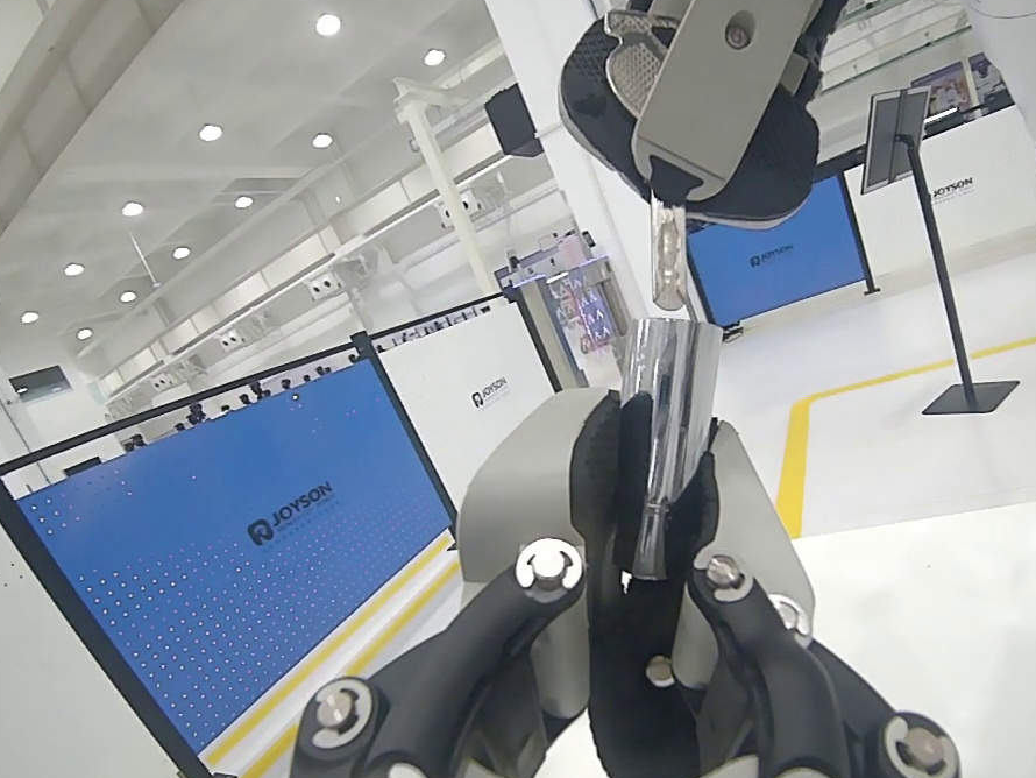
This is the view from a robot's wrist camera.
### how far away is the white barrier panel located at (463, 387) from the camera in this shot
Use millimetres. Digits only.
3278

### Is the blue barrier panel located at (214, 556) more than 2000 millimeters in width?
No

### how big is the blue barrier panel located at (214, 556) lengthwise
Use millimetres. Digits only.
1402

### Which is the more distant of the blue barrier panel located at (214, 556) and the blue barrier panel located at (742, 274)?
blue barrier panel located at (742, 274)

